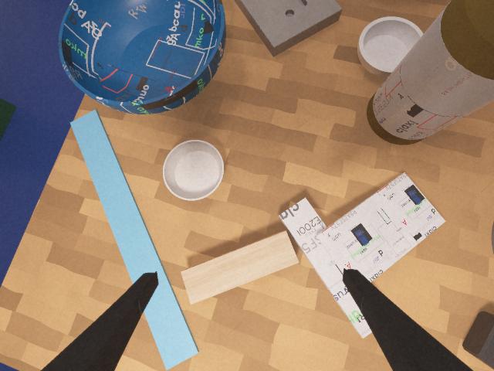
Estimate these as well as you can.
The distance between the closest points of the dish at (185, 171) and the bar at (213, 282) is 58 mm.
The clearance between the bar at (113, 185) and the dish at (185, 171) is 45 mm.
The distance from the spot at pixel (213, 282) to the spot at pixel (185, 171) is 117 mm.
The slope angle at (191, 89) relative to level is 85 degrees.
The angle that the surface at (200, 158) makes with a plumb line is 90 degrees.
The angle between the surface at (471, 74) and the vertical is 1 degree.
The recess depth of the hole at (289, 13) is 5 mm.
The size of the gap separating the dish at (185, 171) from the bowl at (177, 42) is 34 mm.
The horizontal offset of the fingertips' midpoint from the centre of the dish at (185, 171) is 105 mm.
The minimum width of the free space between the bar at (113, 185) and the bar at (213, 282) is 19 mm.
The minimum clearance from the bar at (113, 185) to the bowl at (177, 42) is 30 mm.
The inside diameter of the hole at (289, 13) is 10 mm.
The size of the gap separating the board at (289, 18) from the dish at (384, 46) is 36 mm.
